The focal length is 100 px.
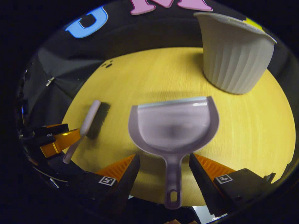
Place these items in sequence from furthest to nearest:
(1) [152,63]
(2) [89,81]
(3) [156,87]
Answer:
(2) [89,81]
(1) [152,63]
(3) [156,87]

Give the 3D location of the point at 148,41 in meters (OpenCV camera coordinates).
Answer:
(-0.025, -0.457, 0.436)

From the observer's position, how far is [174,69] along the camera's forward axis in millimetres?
351

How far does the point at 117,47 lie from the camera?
1.586 ft

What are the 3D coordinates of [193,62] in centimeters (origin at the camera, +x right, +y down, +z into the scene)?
(17.6, -24.1, 34.1)

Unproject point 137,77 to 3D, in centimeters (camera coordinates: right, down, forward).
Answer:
(-5.4, -16.4, 39.7)

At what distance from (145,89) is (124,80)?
0.449 ft

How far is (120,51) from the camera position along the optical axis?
53.2 centimetres

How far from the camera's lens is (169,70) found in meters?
0.355

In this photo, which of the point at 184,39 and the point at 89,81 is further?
the point at 89,81

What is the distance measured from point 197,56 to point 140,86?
0.999 ft

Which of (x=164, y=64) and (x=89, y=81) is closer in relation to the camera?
(x=164, y=64)

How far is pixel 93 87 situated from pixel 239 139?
683 mm

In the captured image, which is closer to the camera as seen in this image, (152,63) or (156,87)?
(156,87)

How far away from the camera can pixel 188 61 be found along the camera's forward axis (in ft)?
1.159

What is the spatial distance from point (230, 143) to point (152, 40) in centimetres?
63.3

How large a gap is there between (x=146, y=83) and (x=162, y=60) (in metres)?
0.172

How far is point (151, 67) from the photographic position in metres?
0.403

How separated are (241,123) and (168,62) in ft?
1.275

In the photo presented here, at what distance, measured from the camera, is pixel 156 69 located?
382mm

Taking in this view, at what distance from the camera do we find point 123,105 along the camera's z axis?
34.9 cm

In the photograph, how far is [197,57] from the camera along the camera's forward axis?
0.351m

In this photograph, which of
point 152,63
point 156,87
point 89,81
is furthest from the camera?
point 89,81
